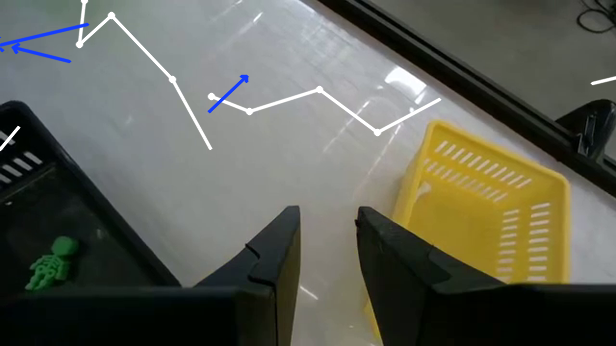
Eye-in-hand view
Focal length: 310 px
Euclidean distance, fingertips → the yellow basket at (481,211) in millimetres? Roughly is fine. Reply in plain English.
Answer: Straight-line range from the fingertips to the yellow basket at (481,211): 208 millimetres.
